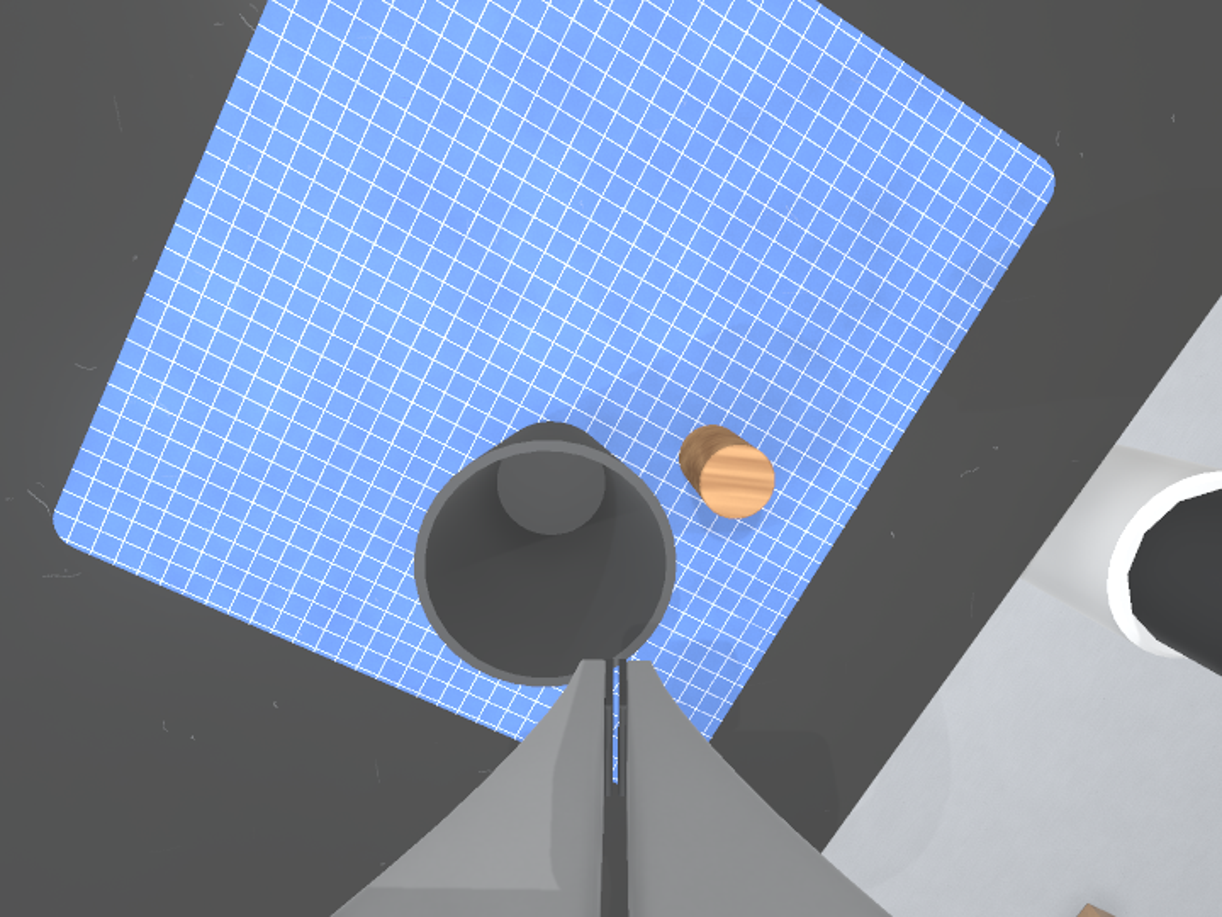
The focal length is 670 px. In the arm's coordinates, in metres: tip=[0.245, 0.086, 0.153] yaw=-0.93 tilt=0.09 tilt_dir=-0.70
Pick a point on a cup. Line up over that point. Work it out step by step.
Cup: pixel (545, 557)
Going straight down, the gripper lands at: (584, 482)
Error right in the picture ≈ -0.017 m
Error up in the picture ≈ -0.026 m
Picture right, in the arm's axes = (cos(yaw), sin(yaw)) = (cos(-0.93), sin(-0.93)) = (0.598, -0.802)
Picture up, in the arm's axes = (-sin(yaw), cos(yaw)) = (0.802, 0.598)
Move = error right · picture right + error up · picture up = -0.017 · (0.598, -0.802) + (-0.026) · (0.802, 0.598) = (-0.031, -0.002) m
New position = tip + move = (0.245, 0.086) + (-0.031, -0.002) = (0.214, 0.084) m
Length of the move = √((-0.031)² + (-0.002)²) = 0.031 m
Lined up to begin with (within 0.02 m)? 0.031 ≥ 0.02, so no
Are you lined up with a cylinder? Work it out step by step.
Cylinder: pixel (727, 471)
Going straight down, the gripper lands at: (584, 482)
Error right in the picture ≈ 0.051 m
Error up in the picture ≈ 0.015 m
Picture right, in the arm's axes = (cos(yaw), sin(yaw)) = (cos(-0.93), sin(-0.93)) = (0.598, -0.802)
Picture up, in the arm's axes = (-sin(yaw), cos(yaw)) = (0.802, 0.598)
Move = error right · picture right + error up · picture up = 0.051 · (0.598, -0.802) + 0.015 · (0.802, 0.598) = (0.043, -0.032) m
New position = tip + move = (0.245, 0.086) + (0.043, -0.032) = (0.288, 0.054) m
Length of the move = √(0.043² + (-0.032)²) = 0.054 m
Lined up (within 0.02 m)? 0.054 ≥ 0.02, so no
